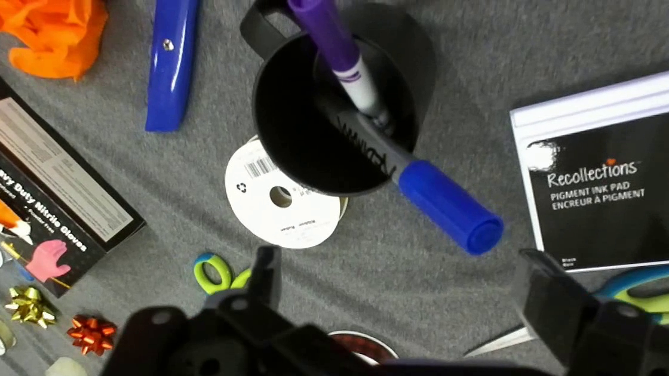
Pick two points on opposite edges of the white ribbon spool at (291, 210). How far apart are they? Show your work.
True span ≈ 10.2 cm
Endpoints: (227, 165), (329, 236)
Span in the image = √((329 - 227)² + (236 - 165)²) = 124 px
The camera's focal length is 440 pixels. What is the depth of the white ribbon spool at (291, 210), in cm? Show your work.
Distance from the camera = focal length · true span / span in the image = 440 · 10.2 / 124 = 36.2 cm
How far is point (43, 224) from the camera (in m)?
0.423
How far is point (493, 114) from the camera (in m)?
0.277
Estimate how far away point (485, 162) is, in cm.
29.5
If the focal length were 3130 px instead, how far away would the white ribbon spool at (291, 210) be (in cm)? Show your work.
Distance from the camera = focal length · true span / span in the image = 3130 · 10.2 / 124 = 257.5 cm
